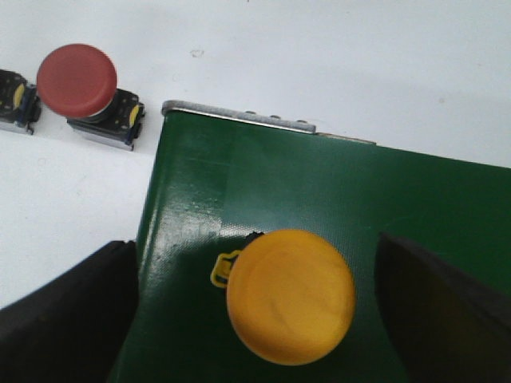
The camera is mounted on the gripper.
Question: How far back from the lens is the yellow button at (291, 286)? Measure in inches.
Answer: The depth is 4.4 in.

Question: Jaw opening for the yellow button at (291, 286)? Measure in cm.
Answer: About 3.7 cm across.

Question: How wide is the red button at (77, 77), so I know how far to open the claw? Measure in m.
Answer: roughly 0.037 m

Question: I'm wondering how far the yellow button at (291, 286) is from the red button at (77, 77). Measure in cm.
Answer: I'd say 15.1 cm.

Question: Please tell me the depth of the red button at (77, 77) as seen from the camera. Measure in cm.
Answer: I'd say 19.4 cm.

